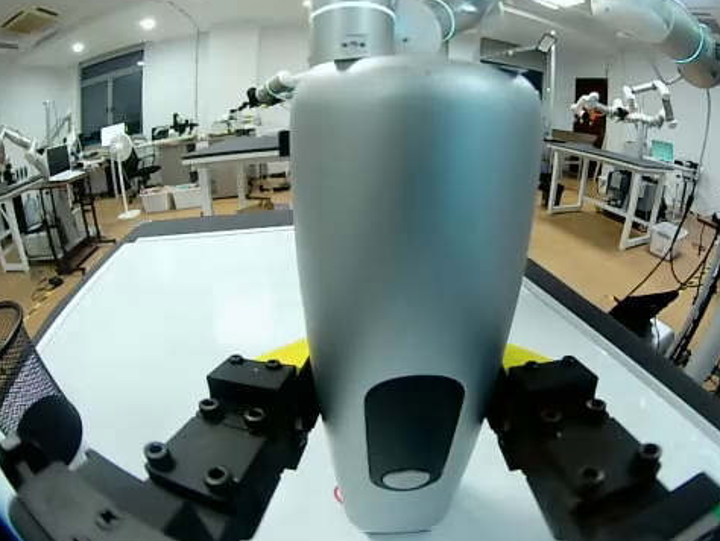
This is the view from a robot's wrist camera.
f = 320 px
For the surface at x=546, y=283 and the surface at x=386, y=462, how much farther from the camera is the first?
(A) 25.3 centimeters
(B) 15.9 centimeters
A
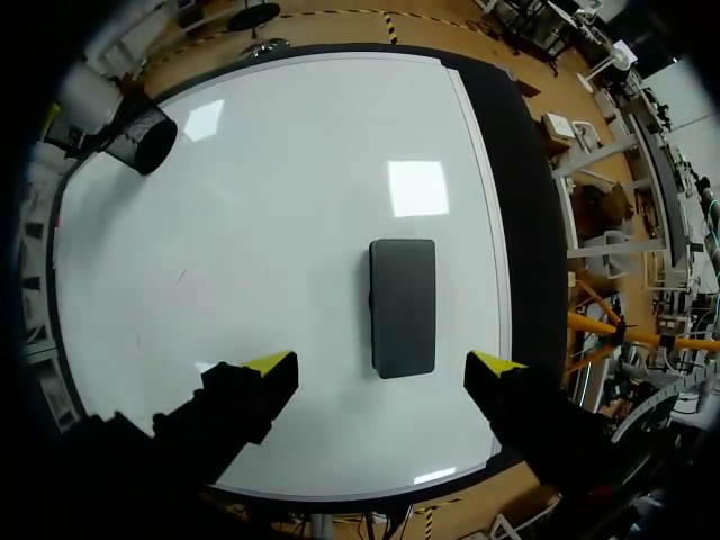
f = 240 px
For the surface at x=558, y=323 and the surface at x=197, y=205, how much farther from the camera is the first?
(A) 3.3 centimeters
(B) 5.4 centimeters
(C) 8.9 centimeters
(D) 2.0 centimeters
B
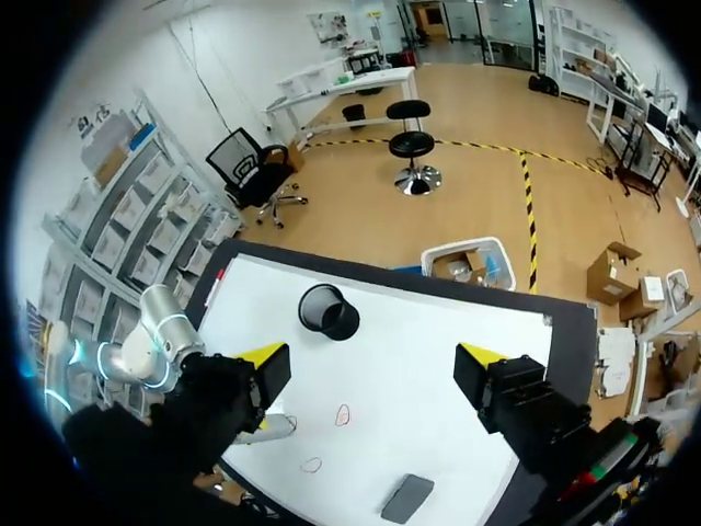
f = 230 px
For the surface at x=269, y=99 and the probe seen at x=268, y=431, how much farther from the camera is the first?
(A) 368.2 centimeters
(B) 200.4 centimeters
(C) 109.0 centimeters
B
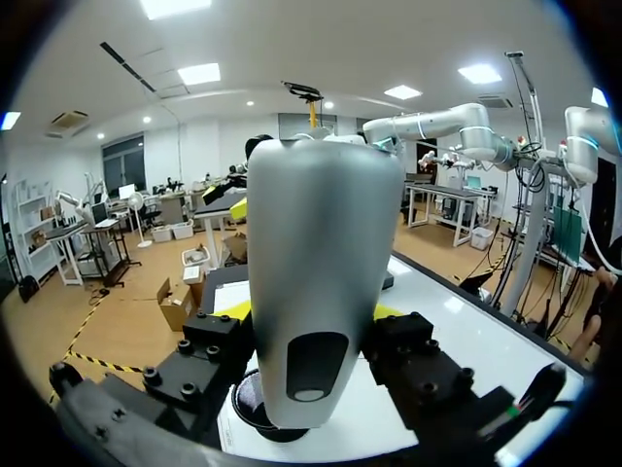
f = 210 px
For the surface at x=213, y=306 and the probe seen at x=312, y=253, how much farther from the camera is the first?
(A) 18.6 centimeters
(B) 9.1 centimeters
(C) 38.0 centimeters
C
